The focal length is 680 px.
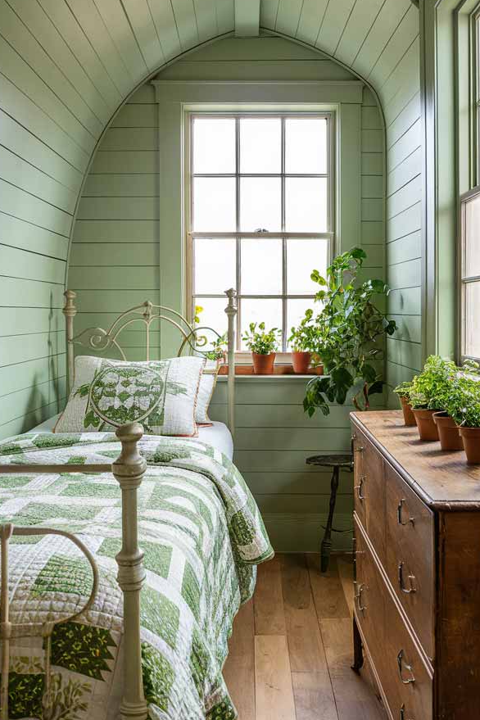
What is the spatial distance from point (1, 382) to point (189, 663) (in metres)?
1.76

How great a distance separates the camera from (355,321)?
3.37 metres

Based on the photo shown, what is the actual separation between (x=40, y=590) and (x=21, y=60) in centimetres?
180

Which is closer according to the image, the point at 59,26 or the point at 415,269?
the point at 59,26

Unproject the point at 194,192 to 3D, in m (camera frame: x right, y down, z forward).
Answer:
(-0.25, -0.94, 3.73)

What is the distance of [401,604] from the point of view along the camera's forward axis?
64.1 inches

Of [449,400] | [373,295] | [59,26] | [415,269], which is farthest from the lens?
[373,295]

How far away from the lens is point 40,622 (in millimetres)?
1225

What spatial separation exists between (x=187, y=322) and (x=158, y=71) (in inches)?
53.5

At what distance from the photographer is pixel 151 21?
3008mm

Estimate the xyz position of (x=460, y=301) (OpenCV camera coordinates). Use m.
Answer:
(0.82, -0.22, 2.53)

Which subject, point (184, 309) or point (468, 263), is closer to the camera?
point (468, 263)

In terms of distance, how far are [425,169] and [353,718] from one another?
1.97 meters

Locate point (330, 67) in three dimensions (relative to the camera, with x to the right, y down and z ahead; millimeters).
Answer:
(490, -1583, 3599)

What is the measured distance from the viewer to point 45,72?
8.20 feet

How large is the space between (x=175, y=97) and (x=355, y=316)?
153 centimetres

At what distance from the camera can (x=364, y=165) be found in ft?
11.9

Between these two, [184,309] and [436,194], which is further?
[184,309]

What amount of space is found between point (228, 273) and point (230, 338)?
0.46 m

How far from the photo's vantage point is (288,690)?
2.34 meters

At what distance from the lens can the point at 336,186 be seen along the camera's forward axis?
3.68 m

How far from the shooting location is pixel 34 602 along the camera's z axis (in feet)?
4.11

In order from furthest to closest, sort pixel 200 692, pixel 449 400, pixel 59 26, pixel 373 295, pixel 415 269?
pixel 373 295 > pixel 415 269 > pixel 59 26 > pixel 449 400 > pixel 200 692
